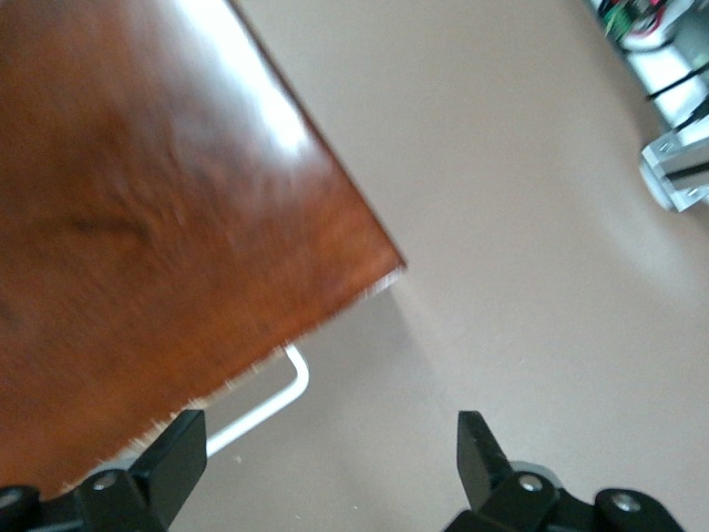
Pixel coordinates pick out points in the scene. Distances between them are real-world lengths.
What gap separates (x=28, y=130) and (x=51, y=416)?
0.523 ft

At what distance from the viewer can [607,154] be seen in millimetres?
462

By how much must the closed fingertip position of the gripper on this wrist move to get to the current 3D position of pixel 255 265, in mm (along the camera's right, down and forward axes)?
(-47, -65, 76)

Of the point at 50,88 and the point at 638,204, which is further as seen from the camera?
the point at 638,204

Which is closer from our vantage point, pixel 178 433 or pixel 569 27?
pixel 178 433

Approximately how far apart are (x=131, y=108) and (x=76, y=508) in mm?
212

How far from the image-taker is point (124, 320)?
0.238 metres

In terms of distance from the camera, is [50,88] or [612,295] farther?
[612,295]

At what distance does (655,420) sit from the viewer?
0.463 meters

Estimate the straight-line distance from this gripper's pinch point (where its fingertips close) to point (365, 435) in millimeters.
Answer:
310

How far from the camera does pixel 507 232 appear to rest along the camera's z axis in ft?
1.505

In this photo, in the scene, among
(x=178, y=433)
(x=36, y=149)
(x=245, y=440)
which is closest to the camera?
(x=178, y=433)

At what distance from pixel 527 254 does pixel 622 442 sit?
22.9 cm

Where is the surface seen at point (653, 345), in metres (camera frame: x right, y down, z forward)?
(0.321, 0.081, 0.463)

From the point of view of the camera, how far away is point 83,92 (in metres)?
0.238

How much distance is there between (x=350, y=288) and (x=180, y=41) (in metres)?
0.169

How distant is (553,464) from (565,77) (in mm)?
419

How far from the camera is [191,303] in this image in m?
0.239

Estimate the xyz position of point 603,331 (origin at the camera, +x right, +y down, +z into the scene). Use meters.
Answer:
(0.266, 0.066, 0.462)

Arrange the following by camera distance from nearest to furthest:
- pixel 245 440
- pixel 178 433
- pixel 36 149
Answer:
1. pixel 178 433
2. pixel 36 149
3. pixel 245 440

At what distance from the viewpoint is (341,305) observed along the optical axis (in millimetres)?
240

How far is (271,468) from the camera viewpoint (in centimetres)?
44.9

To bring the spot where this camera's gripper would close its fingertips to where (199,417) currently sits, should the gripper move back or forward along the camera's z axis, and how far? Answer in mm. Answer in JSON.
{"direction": "back", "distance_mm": 18}

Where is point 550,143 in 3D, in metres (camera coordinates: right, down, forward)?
(0.207, -0.137, 0.461)

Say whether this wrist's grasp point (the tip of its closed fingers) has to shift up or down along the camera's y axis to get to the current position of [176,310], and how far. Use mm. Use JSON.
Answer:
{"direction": "up", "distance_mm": 40}

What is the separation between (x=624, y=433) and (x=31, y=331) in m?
0.541

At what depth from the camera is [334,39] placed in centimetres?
45.4
